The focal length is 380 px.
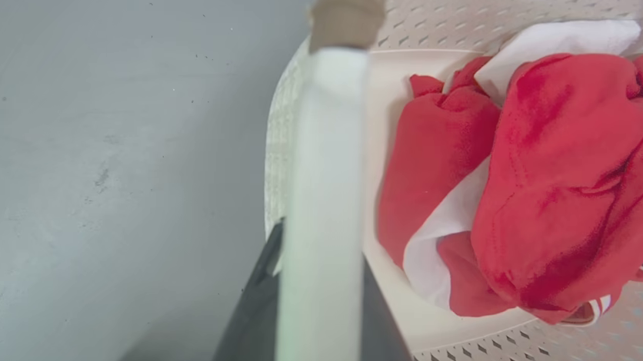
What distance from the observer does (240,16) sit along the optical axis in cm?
41.2

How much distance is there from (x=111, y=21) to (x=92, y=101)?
0.09 meters

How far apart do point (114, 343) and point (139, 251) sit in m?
0.10

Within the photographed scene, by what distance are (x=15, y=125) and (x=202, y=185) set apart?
0.19m

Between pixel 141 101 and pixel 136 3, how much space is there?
101 millimetres

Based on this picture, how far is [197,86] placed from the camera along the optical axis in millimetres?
410

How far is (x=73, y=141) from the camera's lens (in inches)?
15.15

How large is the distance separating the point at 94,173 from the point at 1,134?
3.67 inches

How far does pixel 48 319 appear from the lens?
393mm

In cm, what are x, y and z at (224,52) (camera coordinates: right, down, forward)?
(-10.4, -13.8, 41.4)

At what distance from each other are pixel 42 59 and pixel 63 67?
0.02 m

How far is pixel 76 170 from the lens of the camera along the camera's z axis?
38.7cm

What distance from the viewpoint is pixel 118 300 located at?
0.40 m

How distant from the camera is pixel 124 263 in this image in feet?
1.32

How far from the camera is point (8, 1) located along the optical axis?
36.7cm

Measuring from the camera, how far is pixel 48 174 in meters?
0.38

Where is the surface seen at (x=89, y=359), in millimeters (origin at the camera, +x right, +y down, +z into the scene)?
(-249, 193, 386)

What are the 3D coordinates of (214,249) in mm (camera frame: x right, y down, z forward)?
(-109, 71, 382)
